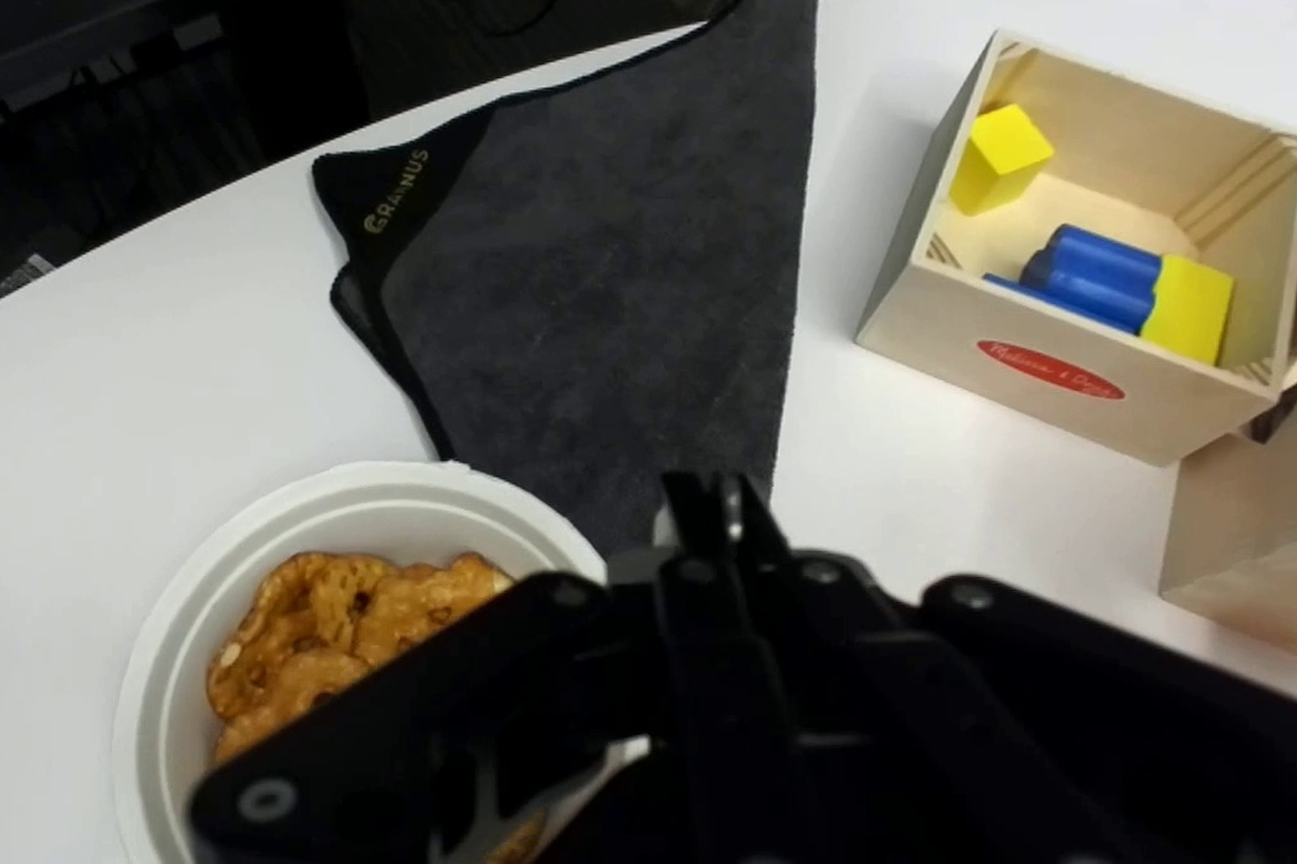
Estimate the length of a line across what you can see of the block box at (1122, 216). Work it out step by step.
Actual size ≈ 14.4 cm
Edge pixels: (1046, 421), (1169, 92)
Apparent size = √((1169 − 1046)² + (421 − 92)²) = 351 px
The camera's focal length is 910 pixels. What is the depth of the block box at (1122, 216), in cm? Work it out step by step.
Distance from the camera = focal length × actual size ÷ apparent size = 910 × 14.4 ÷ 351 = 37.3 cm
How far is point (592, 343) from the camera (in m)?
0.37
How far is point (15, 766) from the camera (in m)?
0.31
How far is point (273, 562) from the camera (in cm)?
29.4
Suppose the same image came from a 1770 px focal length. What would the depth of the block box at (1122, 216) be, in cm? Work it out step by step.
Distance from the camera = focal length × actual size ÷ apparent size = 1770 × 14.4 ÷ 351 = 72.6 cm
